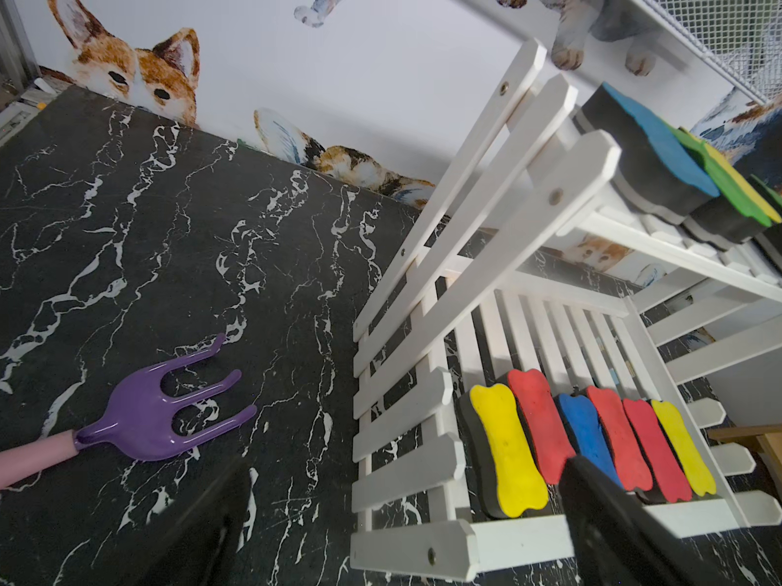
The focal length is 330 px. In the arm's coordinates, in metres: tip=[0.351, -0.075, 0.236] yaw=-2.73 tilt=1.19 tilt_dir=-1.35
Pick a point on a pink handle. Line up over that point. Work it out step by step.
Pink handle: pixel (32, 461)
Spot straight below the gripper: (282, 533)
Offset right in the image ≈ -0.164 m
Offset up in the image ≈ 0.030 m
Image right, in the arm's axes = (cos(yaw), sin(yaw)) = (cos(-2.73), sin(-2.73)) = (-0.916, -0.400)
Image up, in the arm's axes = (-sin(yaw), cos(yaw)) = (0.400, -0.916)
Move = offset right × image right + offset up × image up = -0.164 × (-0.916, -0.400) + 0.030 × (0.400, -0.916) = (0.162, 0.038) m
New position = tip + move = (0.351, -0.075) + (0.162, 0.038) = (0.513, -0.037) m
Length of the move = √(0.162² + 0.038²) = 0.166 m
Already lined up (within 0.02 m)? 0.166 ≥ 0.02, so no
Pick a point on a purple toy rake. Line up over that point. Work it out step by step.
Purple toy rake: pixel (134, 424)
Spot straight below the gripper: (282, 533)
Offset right in the image ≈ -0.121 m
Offset up in the image ≈ 0.058 m
Image right, in the arm's axes = (cos(yaw), sin(yaw)) = (cos(-2.73), sin(-2.73)) = (-0.916, -0.400)
Image up, in the arm's axes = (-sin(yaw), cos(yaw)) = (0.400, -0.916)
Move = offset right × image right + offset up × image up = -0.121 × (-0.916, -0.400) + 0.058 × (0.400, -0.916) = (0.134, -0.005) m
New position = tip + move = (0.351, -0.075) + (0.134, -0.005) = (0.485, -0.080) m
Length of the move = √(0.134² + (-0.005)²) = 0.134 m
Already lined up (within 0.02 m)? 0.134 ≥ 0.02, so no
